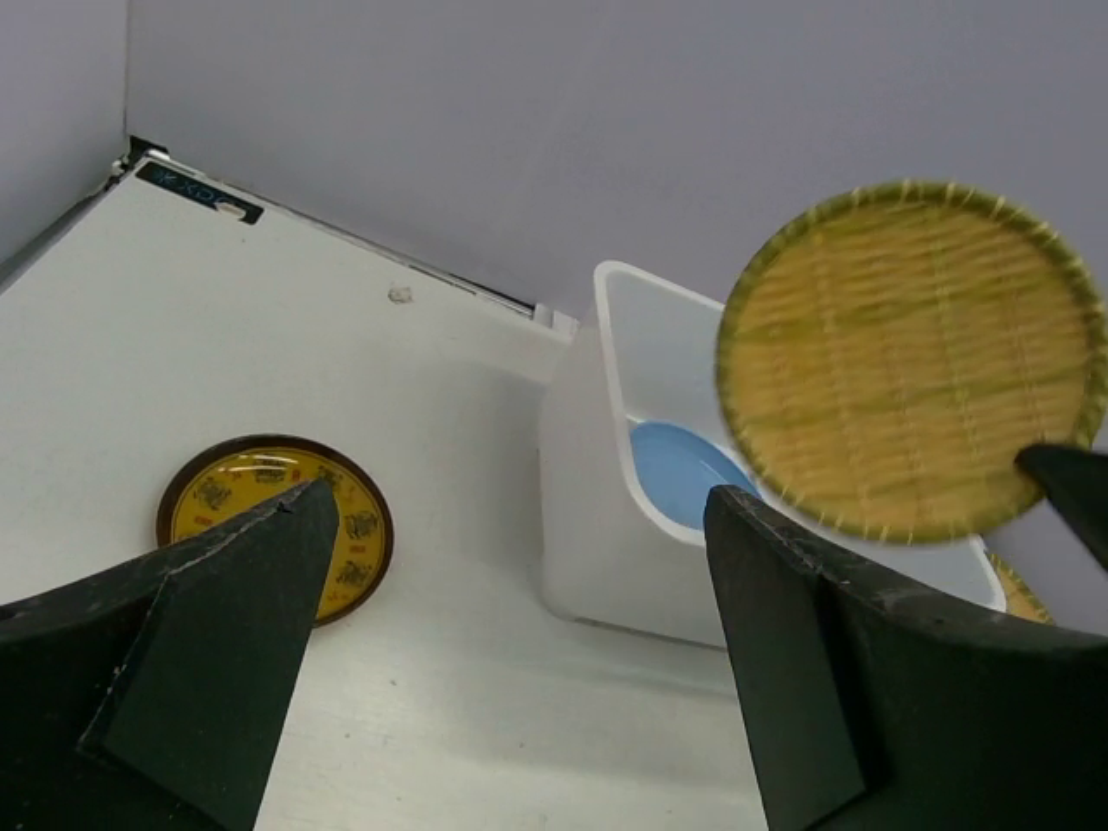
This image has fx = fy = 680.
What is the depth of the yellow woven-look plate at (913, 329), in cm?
34.3
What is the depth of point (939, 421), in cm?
34.1
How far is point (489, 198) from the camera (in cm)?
71.1
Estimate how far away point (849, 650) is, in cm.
7.9
